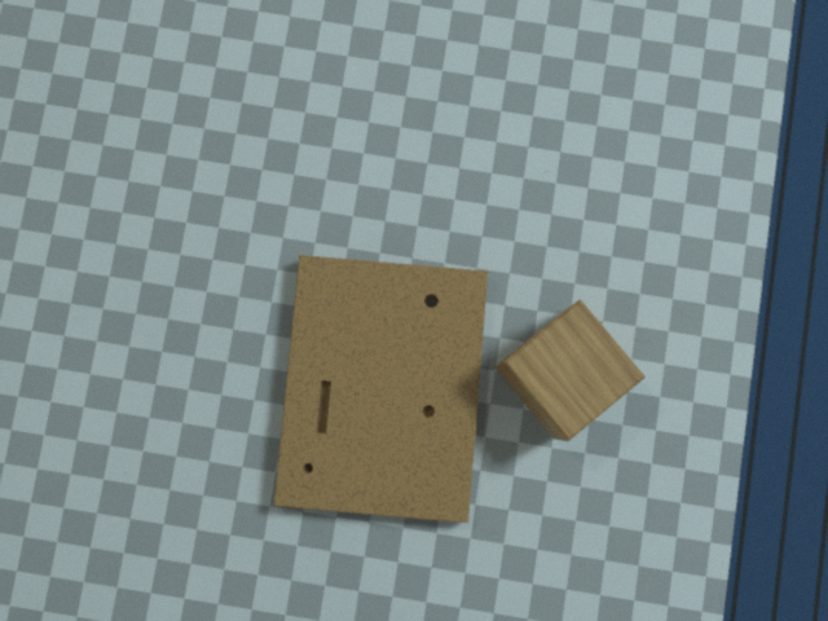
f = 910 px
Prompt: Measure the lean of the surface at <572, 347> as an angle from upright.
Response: 90 deg

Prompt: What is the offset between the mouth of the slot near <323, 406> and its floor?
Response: 0.6 centimeters

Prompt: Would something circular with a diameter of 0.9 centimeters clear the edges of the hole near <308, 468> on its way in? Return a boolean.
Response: false

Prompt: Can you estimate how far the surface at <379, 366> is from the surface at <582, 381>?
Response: 8.3 centimeters

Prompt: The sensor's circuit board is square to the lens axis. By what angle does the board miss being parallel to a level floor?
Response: 6 deg

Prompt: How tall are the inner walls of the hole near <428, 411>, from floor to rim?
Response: 0.6 centimeters

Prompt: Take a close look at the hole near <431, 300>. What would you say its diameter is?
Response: 0.6 centimeters

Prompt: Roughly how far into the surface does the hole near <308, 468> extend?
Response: 0.8 centimeters

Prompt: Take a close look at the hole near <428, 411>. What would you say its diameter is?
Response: 0.5 centimeters

